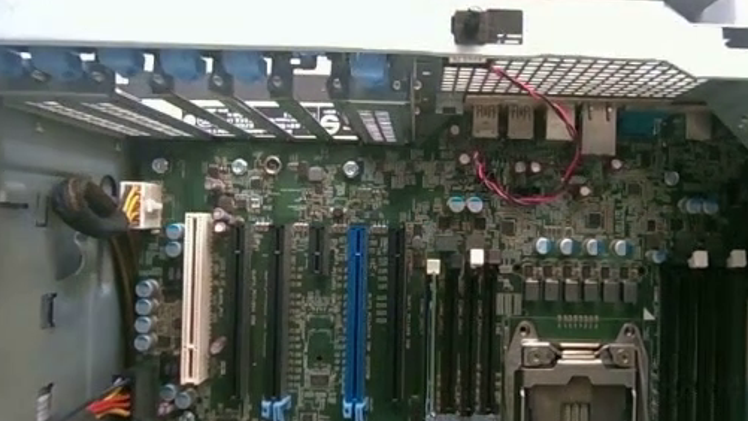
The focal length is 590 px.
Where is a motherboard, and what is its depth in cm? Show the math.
Location: (353, 315)
Edges: (136, 343), (658, 295)
Span in pixels = √((658 - 136)² + (343 - 295)²) = 524 px
Actual span ≈ 27.5 cm
Distance from the camera = focal length × actual span / span in pixels = 590 × 27.5 / 524 = 31.0 cm
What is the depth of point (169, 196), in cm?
31.0
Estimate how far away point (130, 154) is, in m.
0.309
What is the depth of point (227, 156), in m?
0.312
